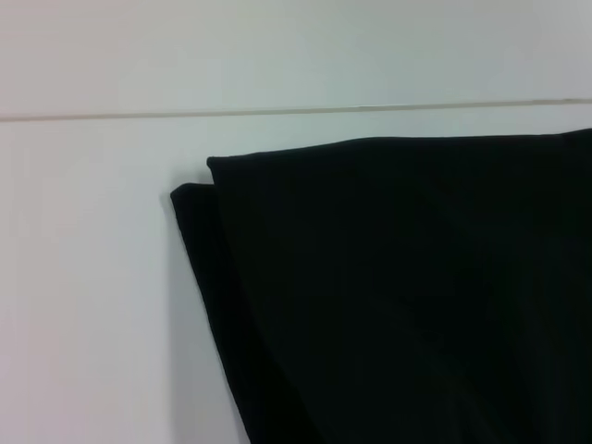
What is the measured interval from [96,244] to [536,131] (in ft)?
0.961

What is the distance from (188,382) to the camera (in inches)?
8.90

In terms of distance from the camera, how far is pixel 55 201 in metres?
0.264

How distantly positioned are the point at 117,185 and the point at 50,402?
0.355 ft

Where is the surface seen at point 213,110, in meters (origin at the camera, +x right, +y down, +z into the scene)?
(-0.044, -0.066, 0.323)

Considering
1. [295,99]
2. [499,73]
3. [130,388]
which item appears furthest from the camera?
[499,73]

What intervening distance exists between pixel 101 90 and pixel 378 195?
163 millimetres

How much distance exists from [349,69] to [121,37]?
0.146 metres

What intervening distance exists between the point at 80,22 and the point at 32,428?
243mm

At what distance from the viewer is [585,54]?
0.472m

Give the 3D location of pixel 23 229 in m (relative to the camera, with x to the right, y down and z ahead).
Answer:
(-0.117, 0.002, 0.250)

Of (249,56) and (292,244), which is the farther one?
(249,56)

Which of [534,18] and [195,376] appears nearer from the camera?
[195,376]

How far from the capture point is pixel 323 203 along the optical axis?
29.2 centimetres

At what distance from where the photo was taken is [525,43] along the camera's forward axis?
457 millimetres

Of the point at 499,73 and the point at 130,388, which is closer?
the point at 130,388

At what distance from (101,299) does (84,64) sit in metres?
0.153

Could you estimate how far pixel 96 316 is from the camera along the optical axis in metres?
0.234

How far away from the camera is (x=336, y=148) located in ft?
1.046

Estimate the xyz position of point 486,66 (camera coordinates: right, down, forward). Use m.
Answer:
(0.145, -0.117, 0.419)

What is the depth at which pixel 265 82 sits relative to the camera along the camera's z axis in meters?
0.349

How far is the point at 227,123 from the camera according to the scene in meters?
0.320

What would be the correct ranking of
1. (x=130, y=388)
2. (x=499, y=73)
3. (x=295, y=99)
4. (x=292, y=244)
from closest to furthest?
(x=130, y=388)
(x=292, y=244)
(x=295, y=99)
(x=499, y=73)
